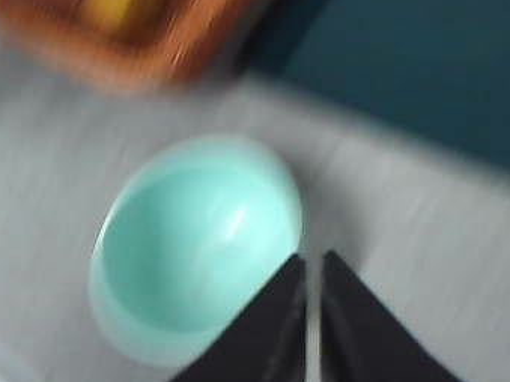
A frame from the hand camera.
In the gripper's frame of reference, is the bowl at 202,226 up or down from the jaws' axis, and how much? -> 15.2 centimetres down.
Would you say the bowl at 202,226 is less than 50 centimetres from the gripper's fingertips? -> Yes.
